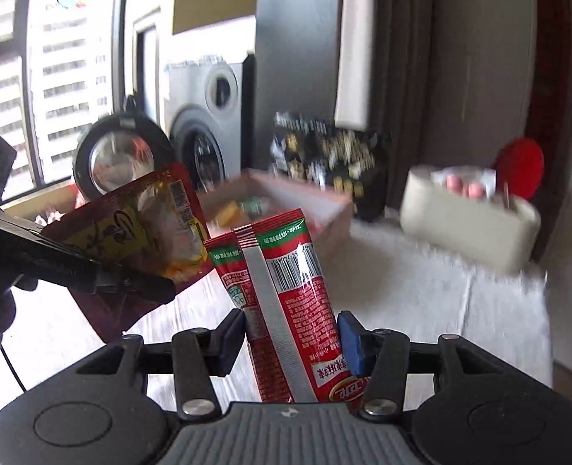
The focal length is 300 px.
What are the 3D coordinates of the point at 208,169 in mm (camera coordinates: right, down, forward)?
(-332, -272, 1280)

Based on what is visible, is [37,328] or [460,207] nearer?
[37,328]

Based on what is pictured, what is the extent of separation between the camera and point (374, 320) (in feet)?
1.05

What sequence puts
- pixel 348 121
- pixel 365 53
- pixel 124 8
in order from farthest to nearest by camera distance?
pixel 124 8 > pixel 348 121 > pixel 365 53

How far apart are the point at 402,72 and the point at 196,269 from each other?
644 mm

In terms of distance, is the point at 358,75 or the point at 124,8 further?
the point at 124,8

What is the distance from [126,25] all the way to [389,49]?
183.5 cm

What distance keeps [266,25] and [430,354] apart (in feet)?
3.00

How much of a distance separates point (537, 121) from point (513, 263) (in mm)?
855

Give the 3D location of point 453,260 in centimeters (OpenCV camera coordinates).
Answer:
(26.2, 4.1, 43.2)

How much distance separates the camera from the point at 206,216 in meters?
0.46

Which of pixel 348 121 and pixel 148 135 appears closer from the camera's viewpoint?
pixel 348 121

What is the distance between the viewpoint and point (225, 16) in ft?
4.04

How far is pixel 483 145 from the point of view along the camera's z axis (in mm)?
718

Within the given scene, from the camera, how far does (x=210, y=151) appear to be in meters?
1.14

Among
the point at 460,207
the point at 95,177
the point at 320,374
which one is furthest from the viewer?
the point at 95,177

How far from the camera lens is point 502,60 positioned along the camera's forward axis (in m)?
0.59

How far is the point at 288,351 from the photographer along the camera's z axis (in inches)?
4.58

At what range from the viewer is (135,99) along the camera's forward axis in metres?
1.60

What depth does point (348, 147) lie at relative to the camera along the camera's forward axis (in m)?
0.51

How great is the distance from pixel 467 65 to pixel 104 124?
136.8 centimetres

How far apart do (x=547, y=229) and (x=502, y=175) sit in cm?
35.7

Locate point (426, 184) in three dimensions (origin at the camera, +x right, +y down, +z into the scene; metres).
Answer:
(0.216, -0.075, 0.439)
